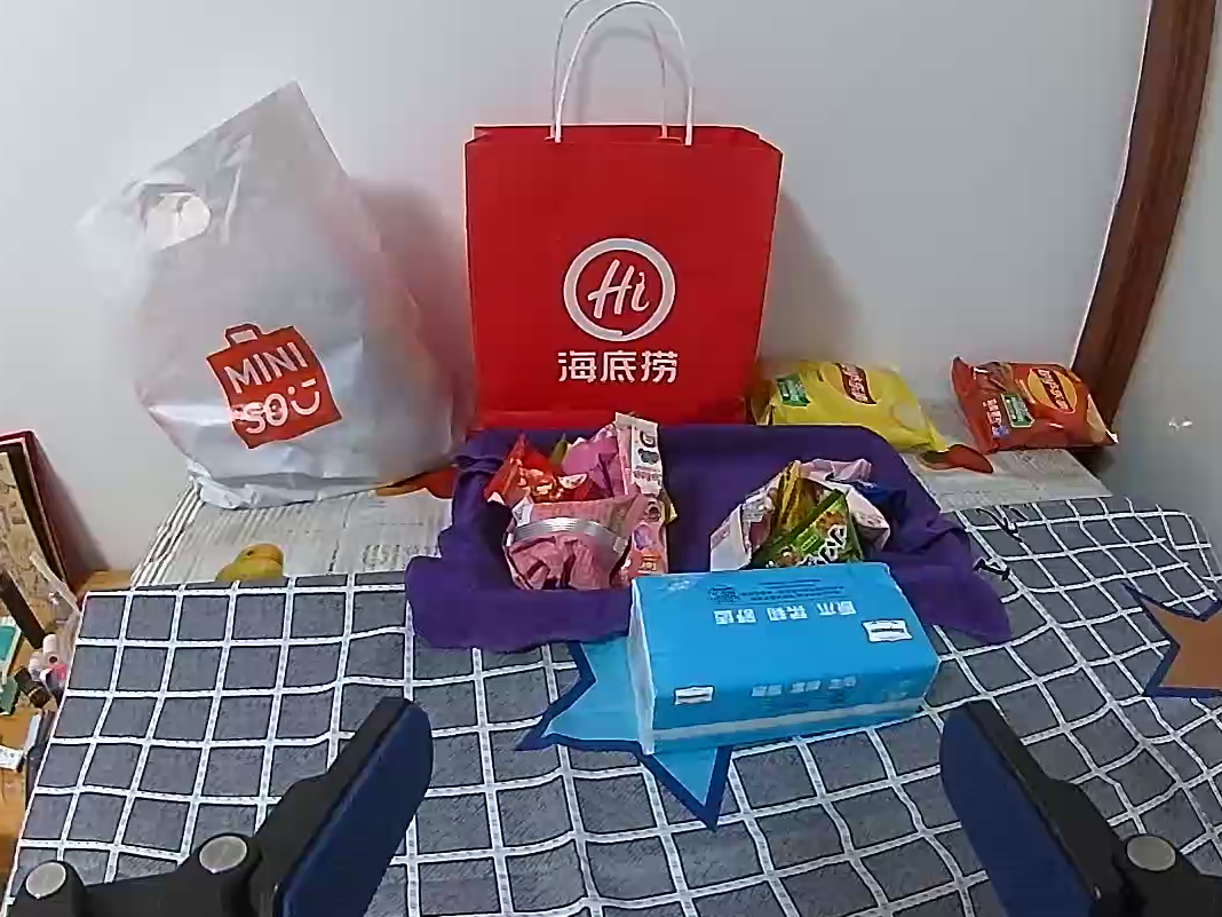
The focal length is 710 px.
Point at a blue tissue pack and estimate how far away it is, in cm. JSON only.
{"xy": [752, 653], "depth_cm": 35.0}
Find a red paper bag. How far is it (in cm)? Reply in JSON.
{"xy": [618, 245], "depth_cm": 49.5}
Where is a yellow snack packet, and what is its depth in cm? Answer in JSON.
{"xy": [815, 389], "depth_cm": 64.5}
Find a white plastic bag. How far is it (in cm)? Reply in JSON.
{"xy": [282, 363], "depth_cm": 45.1}
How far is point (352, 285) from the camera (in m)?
0.437
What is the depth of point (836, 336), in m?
0.699
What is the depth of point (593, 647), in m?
0.420
